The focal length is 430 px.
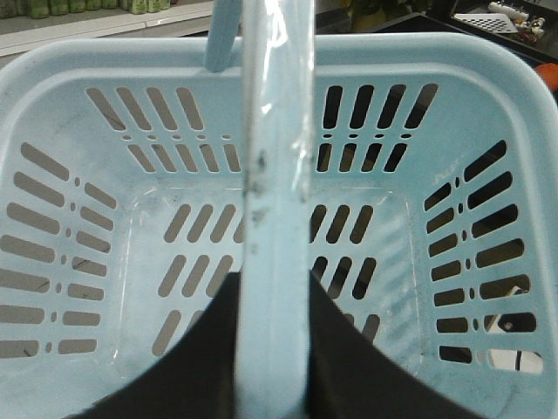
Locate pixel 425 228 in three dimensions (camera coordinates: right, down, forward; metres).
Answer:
(0.112, 0.027, 0.310)

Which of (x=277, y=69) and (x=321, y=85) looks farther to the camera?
(x=321, y=85)

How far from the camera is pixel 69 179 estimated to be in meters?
0.271

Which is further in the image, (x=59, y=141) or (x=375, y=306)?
(x=375, y=306)

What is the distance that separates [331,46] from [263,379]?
0.580 feet

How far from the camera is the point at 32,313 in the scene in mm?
243

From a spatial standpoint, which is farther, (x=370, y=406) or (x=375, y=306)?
(x=375, y=306)

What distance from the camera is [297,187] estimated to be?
0.294ft

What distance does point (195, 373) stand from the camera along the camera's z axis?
71 millimetres

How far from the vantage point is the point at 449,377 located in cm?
25.2

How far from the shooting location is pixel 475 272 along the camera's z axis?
244 mm

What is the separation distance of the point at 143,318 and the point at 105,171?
0.109 metres

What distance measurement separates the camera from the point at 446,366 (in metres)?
0.261

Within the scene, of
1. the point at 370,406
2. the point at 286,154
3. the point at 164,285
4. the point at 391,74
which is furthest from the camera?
the point at 164,285

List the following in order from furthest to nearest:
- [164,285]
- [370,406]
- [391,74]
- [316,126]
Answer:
[164,285] > [316,126] > [391,74] > [370,406]

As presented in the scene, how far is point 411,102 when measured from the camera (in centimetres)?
24.8

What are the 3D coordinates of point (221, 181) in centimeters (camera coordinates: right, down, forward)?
(-3.7, -0.8, 34.7)

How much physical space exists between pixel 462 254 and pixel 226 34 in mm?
184

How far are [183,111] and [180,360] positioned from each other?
0.204 m

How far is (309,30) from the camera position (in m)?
0.095

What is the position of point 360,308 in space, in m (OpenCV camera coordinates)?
(0.066, 0.083, 0.307)

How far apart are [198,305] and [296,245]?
249mm
